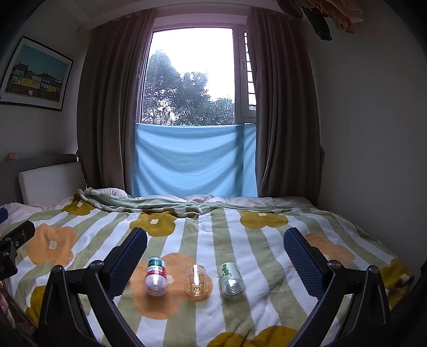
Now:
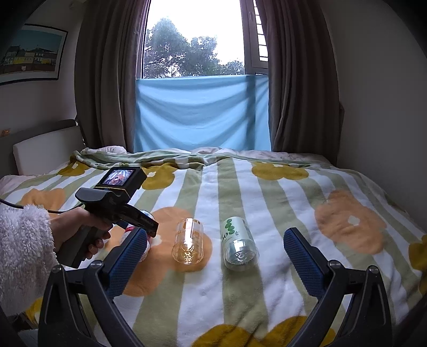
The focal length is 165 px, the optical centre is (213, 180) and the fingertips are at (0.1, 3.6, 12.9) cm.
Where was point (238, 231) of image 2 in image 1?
[231, 273]
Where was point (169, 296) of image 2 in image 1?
[186, 317]
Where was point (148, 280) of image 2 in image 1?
[168, 308]
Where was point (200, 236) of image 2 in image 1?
[204, 277]
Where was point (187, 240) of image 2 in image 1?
[195, 280]
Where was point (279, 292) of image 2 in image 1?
[261, 311]
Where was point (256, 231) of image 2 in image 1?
[244, 271]
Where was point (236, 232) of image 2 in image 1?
[230, 273]
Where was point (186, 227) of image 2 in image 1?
[194, 271]
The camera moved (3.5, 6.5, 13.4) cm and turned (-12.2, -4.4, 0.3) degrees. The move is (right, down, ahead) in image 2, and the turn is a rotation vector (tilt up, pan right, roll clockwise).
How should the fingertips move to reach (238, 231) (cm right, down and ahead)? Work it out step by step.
Same point in image 1: (231, 273)
Lens distortion: too large to triangulate
Depth by eye ≈ 29.0 cm
Right of the camera ≈ 4.7 cm
Down from the camera ≈ 9.4 cm
Offset = (right, down, depth) - fingertips = (4.7, 9.4, 29.0) - (0.1, 3.6, 12.9) = (4.6, 5.8, 16.1) cm
Is that point where the fingertips would close? no
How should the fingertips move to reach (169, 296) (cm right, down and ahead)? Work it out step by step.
Same point in image 1: (186, 317)
Lens distortion: large, but it has little effect on this depth
Without the rotation = (186, 317) rotated by (12.2, 4.4, -0.3) degrees = (202, 265)
Parallax in x = 202 - 169 = 33 px
Pixels from centre = 202 - 213 = -11 px
Depth = (focal length × move right - pixels from centre × move ahead) / parallax = (165 × 3.5 - (-11) × 13.4) / 33 = (577.5 - (-147.4)) / 33 = 724.9 / 33 = 22.0 cm
Right of the camera ≈ -7.5 cm
Down from the camera ≈ 19.5 cm
Offset = (right, down, depth) - fingertips = (-7.5, 19.5, 22.0) - (0.1, 3.6, 12.9) = (-7.6, 15.9, 9.1) cm
Is that point where the fingertips would close? no
